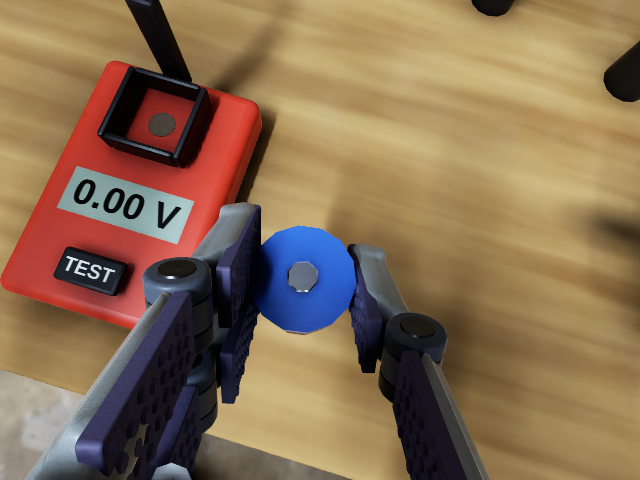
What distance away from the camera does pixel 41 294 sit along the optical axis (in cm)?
20.9

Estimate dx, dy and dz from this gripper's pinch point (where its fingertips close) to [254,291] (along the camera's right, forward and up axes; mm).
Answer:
(-14, -12, 0)

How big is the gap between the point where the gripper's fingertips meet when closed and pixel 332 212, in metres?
0.13

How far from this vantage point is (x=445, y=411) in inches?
2.98

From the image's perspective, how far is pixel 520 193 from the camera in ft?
0.88

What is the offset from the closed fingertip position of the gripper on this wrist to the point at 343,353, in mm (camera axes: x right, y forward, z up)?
(20, 107, -52)

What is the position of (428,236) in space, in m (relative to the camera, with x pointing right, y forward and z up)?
(0.071, 0.259, 0.002)

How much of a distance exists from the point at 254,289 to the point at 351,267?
0.099 feet

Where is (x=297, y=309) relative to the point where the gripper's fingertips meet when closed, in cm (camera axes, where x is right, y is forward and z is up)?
(-0.1, -1.3, -0.5)

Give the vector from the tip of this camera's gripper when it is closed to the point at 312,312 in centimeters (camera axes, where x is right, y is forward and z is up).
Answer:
(0.4, -1.3, -0.6)

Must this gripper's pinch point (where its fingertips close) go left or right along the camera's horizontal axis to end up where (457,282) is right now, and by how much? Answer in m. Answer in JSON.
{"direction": "right", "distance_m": 0.093}

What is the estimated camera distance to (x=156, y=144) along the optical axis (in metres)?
0.23

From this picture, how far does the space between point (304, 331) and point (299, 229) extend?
31mm

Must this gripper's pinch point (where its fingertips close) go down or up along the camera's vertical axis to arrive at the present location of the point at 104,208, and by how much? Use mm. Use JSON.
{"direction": "up", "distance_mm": 33}

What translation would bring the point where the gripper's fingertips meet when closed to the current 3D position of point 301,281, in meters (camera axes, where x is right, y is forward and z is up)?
(0.000, -0.013, 0.003)

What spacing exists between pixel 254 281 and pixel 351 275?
0.097 feet

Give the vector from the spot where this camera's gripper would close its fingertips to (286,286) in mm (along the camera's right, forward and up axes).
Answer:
(-4, -11, 2)

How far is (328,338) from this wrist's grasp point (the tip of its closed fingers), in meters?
0.12

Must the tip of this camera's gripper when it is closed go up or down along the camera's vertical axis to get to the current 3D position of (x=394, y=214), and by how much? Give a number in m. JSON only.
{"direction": "up", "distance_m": 0.033}

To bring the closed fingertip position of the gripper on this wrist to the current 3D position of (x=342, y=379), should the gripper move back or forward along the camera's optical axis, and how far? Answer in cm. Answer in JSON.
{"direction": "forward", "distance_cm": 10.4}
